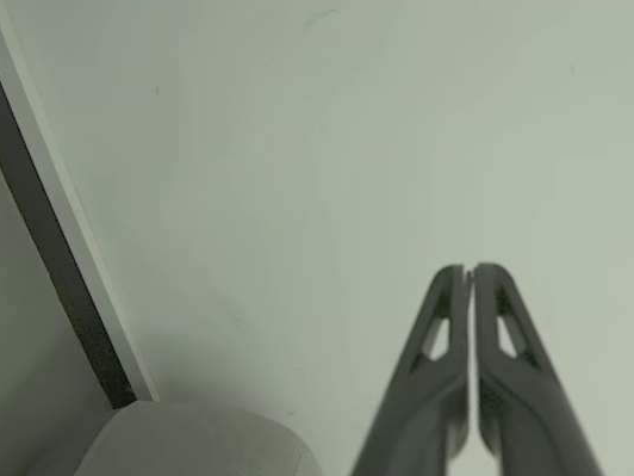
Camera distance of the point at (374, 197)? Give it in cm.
65.9cm
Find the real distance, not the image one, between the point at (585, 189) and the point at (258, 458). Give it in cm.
46.9cm
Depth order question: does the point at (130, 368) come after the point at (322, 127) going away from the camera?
Yes
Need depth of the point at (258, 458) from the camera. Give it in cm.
67.0cm
